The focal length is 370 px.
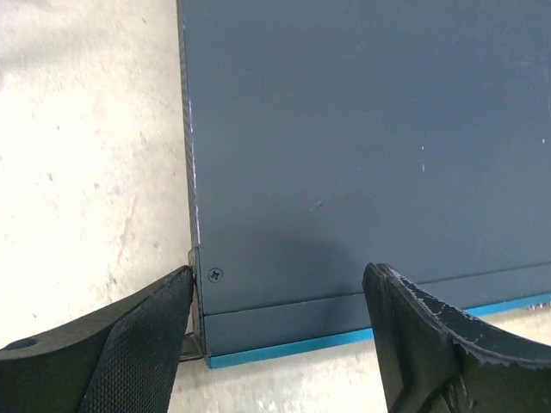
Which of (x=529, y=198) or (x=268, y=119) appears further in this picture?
(x=529, y=198)

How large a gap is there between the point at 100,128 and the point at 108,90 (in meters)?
0.02

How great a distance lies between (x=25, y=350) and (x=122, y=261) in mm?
110

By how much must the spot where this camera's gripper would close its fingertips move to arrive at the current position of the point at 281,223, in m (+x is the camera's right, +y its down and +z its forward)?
(-0.002, -0.019, 0.005)

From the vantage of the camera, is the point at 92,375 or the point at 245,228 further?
the point at 245,228

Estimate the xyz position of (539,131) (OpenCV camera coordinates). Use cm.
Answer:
(15.6, -4.5, 20.5)

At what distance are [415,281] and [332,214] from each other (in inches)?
2.03

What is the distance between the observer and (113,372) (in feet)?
0.26

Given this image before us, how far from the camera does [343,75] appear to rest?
17.3 centimetres

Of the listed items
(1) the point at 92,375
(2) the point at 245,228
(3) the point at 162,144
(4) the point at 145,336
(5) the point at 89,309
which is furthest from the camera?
(3) the point at 162,144

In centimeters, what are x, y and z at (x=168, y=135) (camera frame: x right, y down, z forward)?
(-5.4, -3.6, 19.2)

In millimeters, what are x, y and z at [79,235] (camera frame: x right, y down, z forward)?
(-88, 13, 174)

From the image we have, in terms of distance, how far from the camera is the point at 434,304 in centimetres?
9.7

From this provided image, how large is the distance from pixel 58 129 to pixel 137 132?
0.111 ft

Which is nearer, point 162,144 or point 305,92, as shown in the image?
point 305,92

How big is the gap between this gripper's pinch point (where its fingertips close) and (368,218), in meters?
0.04

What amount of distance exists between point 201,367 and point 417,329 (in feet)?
0.41

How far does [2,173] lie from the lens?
169 mm

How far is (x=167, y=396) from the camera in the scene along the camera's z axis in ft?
0.37

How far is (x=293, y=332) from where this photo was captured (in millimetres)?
148

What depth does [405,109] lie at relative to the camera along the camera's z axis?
180 mm

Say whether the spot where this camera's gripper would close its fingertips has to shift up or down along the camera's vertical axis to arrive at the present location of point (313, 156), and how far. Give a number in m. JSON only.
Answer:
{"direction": "up", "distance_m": 0.048}

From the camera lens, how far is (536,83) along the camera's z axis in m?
0.21

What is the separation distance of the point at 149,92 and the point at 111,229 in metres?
0.07

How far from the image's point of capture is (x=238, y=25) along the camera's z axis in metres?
0.16

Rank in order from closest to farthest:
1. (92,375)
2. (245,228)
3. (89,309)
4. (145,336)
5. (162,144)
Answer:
1. (92,375)
2. (145,336)
3. (245,228)
4. (89,309)
5. (162,144)

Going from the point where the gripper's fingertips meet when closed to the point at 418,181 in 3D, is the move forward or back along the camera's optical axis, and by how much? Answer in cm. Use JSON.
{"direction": "forward", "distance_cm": 2.7}
